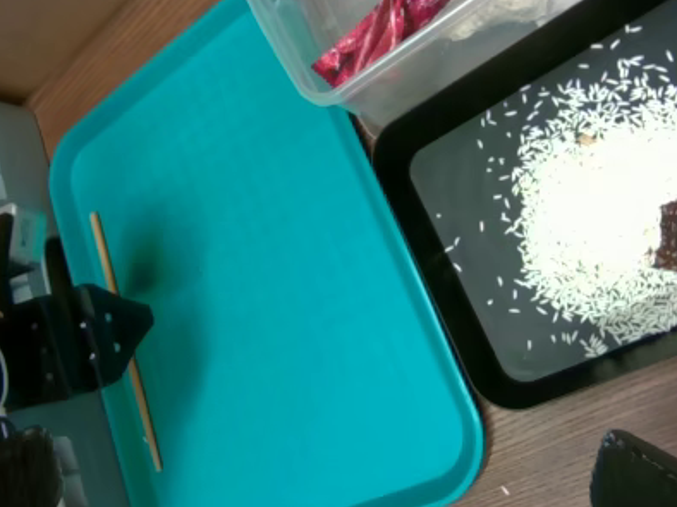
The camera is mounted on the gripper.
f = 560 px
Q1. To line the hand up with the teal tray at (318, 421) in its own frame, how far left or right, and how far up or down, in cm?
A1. Left 0.5 centimeters; down 20.4 centimeters

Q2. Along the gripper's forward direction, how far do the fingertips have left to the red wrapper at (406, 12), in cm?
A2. 28.0 centimeters

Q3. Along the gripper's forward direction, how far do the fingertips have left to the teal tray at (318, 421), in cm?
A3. 24.2 centimeters

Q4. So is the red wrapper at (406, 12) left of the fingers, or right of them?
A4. Right

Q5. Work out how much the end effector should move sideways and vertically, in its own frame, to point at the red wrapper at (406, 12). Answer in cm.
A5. Right 4.6 centimeters; up 6.4 centimeters

